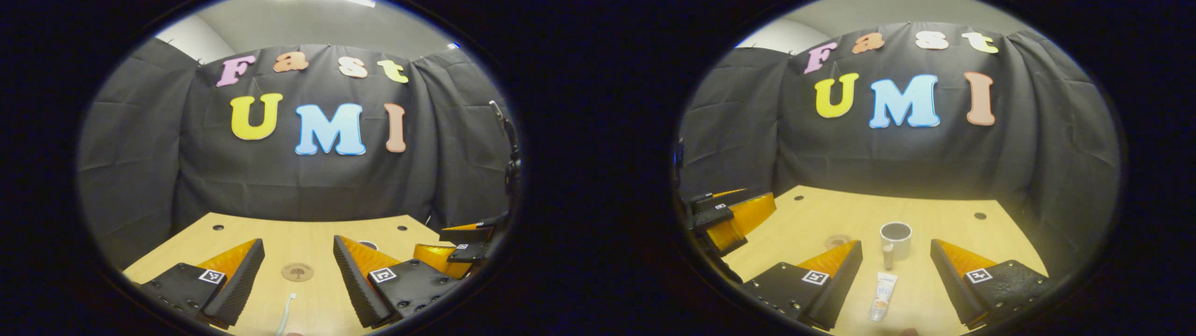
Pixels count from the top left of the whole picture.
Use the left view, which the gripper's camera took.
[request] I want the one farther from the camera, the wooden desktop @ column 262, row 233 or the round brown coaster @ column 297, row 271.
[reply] The wooden desktop.
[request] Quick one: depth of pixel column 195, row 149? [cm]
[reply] Approx. 89.6 centimetres.
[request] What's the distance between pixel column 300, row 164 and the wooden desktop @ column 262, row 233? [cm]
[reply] Approx. 50.6 centimetres.
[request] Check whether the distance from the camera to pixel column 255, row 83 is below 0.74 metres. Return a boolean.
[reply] False
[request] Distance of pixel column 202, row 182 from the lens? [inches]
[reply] Approx. 35.2 inches.
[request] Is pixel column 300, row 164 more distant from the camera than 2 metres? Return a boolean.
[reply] False
